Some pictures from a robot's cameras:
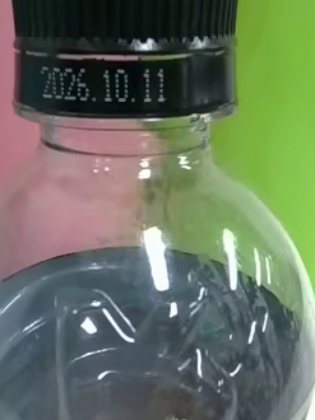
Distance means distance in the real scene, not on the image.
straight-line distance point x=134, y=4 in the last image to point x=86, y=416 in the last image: 6.3 cm
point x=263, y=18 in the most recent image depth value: 20.1 cm
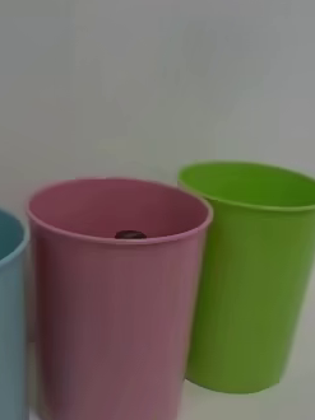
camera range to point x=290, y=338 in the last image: 55.9 cm
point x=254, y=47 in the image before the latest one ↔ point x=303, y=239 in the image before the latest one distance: 9.5 cm
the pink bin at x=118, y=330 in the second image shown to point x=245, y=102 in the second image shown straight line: 38.1 cm
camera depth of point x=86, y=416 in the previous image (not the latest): 7.8 cm
